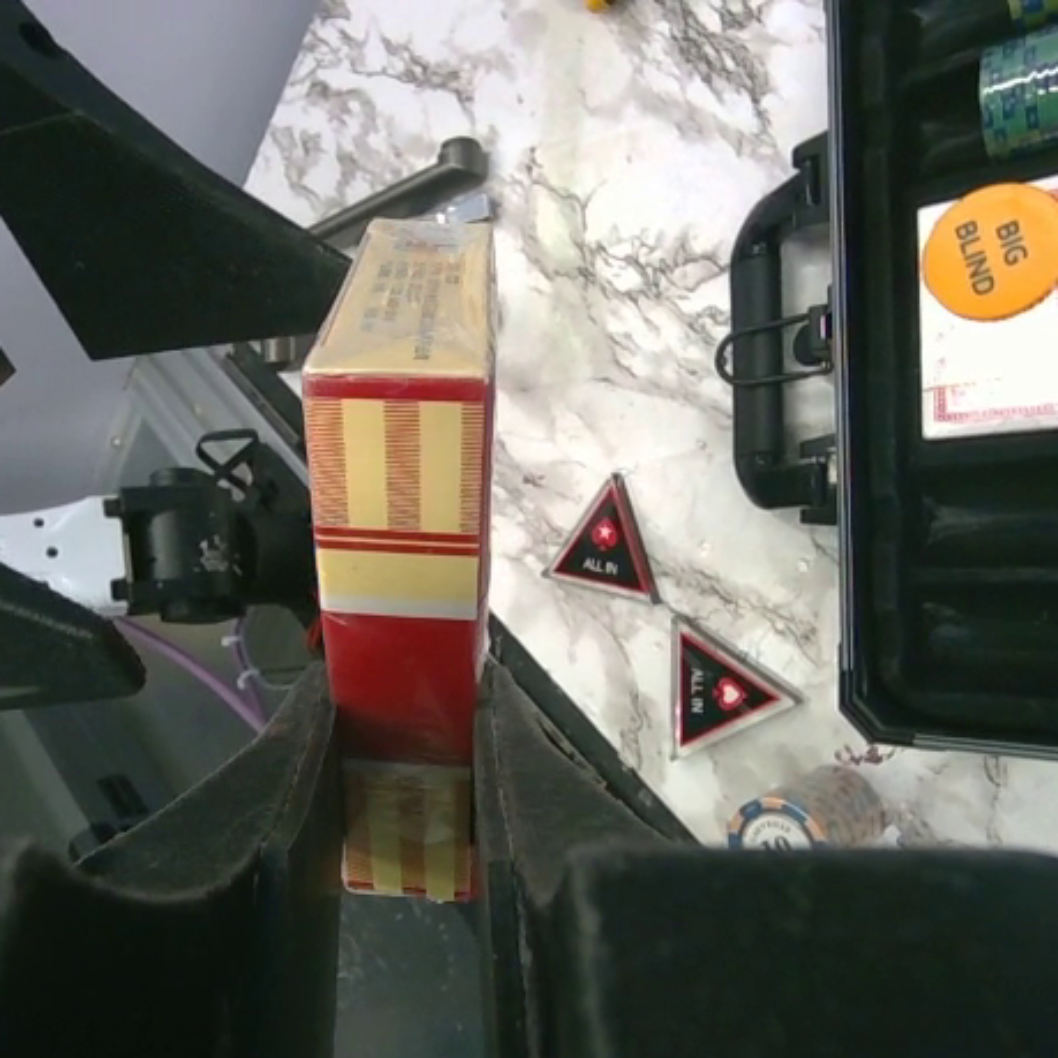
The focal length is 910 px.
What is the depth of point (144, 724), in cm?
75.4
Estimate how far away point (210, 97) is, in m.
0.676
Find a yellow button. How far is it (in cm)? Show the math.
Position in the image: (999, 247)
Edges: (953, 205), (1044, 296)
Apparent size = √((1044 − 953)² + (296 − 205)²) = 129 px
Physical size ≈ 4.8 cm
Distance = focal length × physical size / apparent size = 910 × 4.8 / 129 = 33.9 cm
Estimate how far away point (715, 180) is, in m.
0.433
